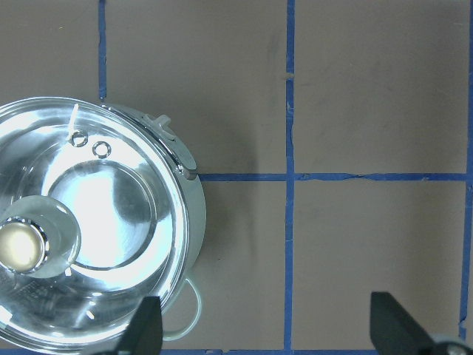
Input: Should you shift left or right to be lined up with the lid located at 99,295? Tell me briefly.
Output: Relative to the end effector, the lid located at 99,295 falls on the left.
Input: Tool tip moves 7 in along its heading. Still short of the lid located at 99,295 afterwards?
Output: yes
